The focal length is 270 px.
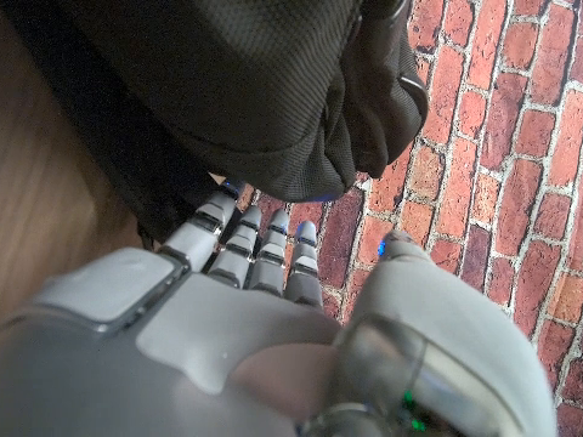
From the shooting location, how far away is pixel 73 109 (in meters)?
0.115

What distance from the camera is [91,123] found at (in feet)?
0.395

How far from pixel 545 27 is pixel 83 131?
0.809 m

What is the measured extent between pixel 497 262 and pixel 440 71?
0.367 meters

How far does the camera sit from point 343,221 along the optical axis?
517 millimetres

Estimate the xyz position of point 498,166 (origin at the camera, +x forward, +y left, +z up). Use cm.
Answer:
(54.8, -41.7, 9.5)

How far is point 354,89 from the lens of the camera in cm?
13.4

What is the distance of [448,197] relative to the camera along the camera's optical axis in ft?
1.721

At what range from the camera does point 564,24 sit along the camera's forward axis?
1.827 ft

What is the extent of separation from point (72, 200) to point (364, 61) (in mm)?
155

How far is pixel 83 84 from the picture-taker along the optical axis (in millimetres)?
113

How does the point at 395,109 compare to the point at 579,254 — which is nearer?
the point at 395,109

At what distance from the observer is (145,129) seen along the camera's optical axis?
139 millimetres

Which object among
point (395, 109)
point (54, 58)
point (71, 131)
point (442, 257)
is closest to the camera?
point (54, 58)

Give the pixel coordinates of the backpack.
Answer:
[260,84]

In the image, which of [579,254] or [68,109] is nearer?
[68,109]

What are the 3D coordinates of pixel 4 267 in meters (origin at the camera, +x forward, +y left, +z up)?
(0.109, 0.117, -0.019)

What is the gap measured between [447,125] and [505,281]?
0.309 m
